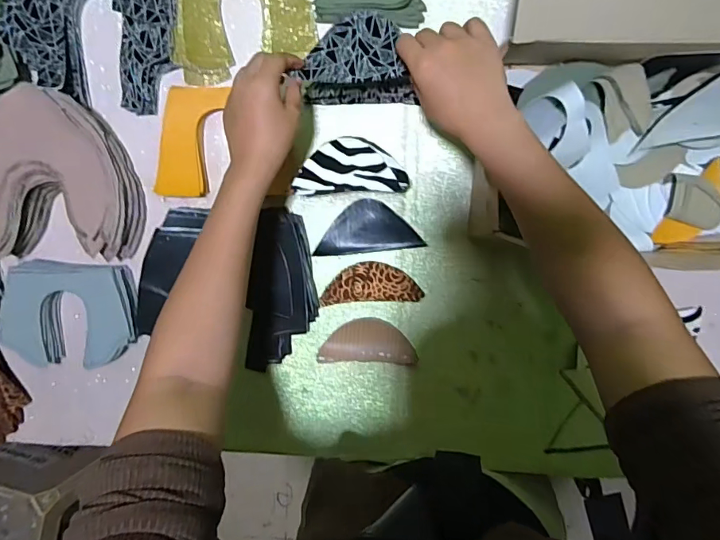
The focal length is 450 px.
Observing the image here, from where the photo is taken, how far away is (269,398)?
577 millimetres

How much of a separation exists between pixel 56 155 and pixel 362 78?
1.152 feet

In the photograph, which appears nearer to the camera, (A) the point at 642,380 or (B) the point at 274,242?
(A) the point at 642,380

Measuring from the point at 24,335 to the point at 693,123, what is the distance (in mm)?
777

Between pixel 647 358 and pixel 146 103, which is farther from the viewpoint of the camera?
pixel 146 103

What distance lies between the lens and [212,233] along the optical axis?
0.383 meters

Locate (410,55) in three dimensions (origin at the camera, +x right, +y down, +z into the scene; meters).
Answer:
(0.044, -0.190, 0.401)

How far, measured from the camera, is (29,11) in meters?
0.510

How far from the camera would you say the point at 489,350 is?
0.545 metres

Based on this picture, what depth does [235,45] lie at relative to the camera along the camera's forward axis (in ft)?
1.767

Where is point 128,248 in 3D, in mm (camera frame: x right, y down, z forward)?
(-275, -25, 539)

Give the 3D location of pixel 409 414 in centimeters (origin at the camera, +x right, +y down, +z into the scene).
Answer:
(6.0, 17.7, 55.2)

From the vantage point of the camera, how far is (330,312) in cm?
55.7

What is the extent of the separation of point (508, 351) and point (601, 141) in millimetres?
256

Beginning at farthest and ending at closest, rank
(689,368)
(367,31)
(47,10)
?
(47,10) → (367,31) → (689,368)

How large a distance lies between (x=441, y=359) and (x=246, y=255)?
0.276 metres

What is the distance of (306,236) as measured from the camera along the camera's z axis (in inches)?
21.55

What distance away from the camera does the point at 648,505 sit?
272 millimetres

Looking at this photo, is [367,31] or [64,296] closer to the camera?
[367,31]

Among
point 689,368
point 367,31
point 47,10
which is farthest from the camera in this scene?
point 47,10

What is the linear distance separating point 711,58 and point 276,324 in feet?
1.830

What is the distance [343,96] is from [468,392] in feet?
1.255

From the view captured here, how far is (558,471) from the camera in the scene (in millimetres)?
546
